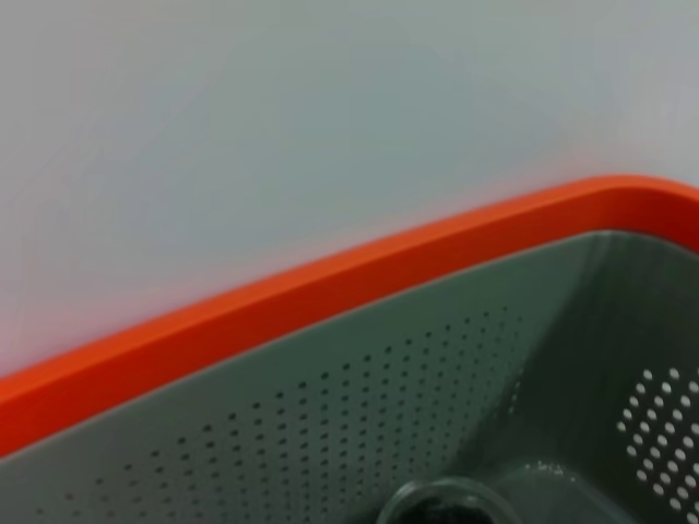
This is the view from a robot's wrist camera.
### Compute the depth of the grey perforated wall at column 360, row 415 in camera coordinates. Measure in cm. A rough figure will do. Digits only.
29

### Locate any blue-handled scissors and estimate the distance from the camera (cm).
Not found.

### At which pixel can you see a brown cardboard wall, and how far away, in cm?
Not in the image.

